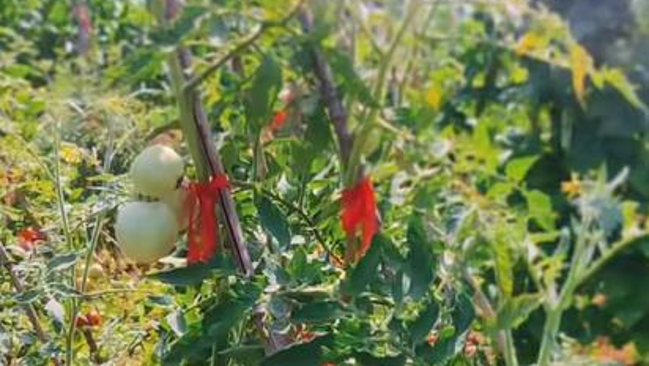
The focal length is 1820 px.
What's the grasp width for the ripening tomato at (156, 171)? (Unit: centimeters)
About 5 cm.
